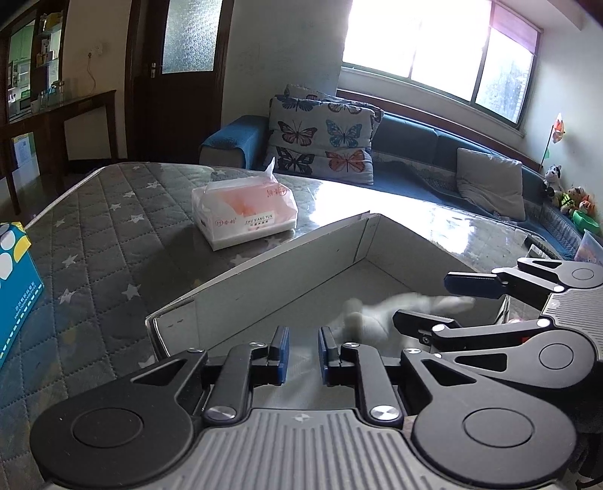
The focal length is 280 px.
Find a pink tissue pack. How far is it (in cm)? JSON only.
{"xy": [235, 211], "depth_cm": 30.8}
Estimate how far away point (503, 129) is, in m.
2.022
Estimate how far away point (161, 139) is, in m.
1.935
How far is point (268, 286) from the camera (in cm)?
23.2
